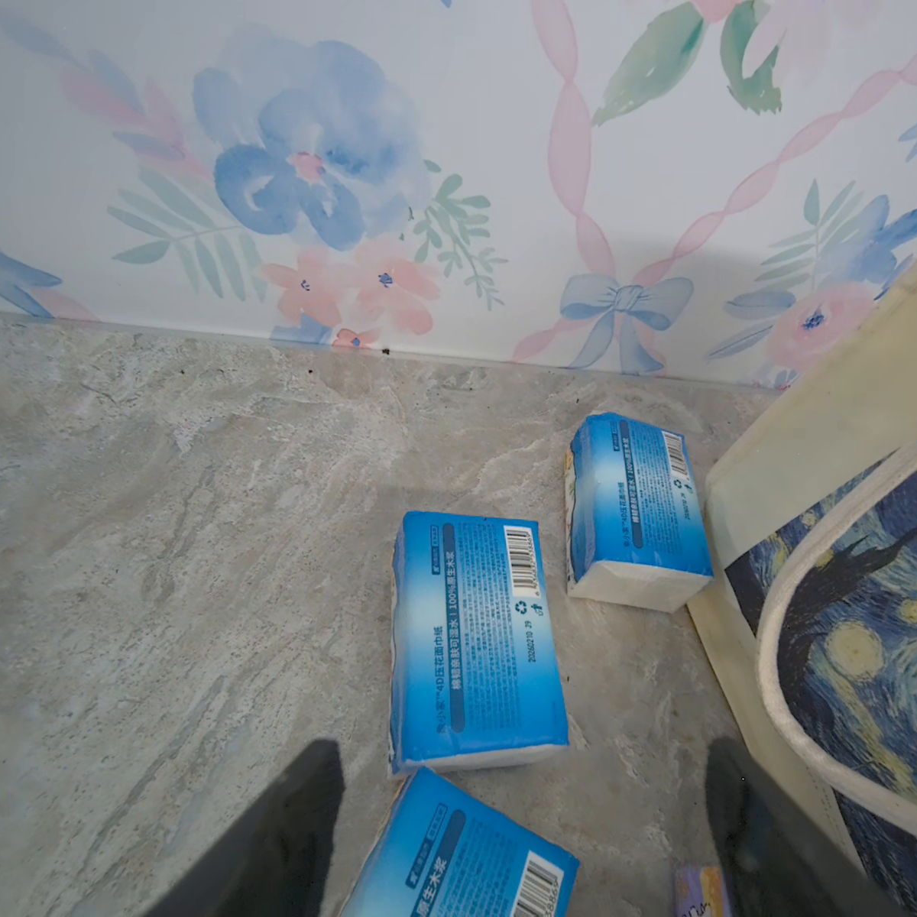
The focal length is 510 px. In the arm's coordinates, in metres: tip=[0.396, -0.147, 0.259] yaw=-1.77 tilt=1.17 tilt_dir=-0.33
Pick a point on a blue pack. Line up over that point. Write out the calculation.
Blue pack: at (461, 857)
Going straight down, the gripper lands at: (406, 849)
Offset right in the picture ≈ 0.025 m
Offset up in the picture ≈ -0.003 m
Picture right, in the arm's axes = (cos(yaw), sin(yaw)) = (cos(-1.77), sin(-1.77)) = (-0.198, -0.980)
Picture up, in the arm's axes = (-sin(yaw), cos(yaw)) = (0.980, -0.198)
Move = offset right * picture right + offset up * picture up = 0.025 * (-0.198, -0.980) + (-0.003) * (0.980, -0.198) = (-0.008, -0.024) m
Goal = tip + move = (0.396, -0.147) + (-0.008, -0.024) = (0.388, -0.171) m
Length of the move = sqrt((-0.008)^2 + (-0.024)^2) = 0.025 m
Lined up to begin with (within 0.02 m)? 0.025 >= 0.02, so no
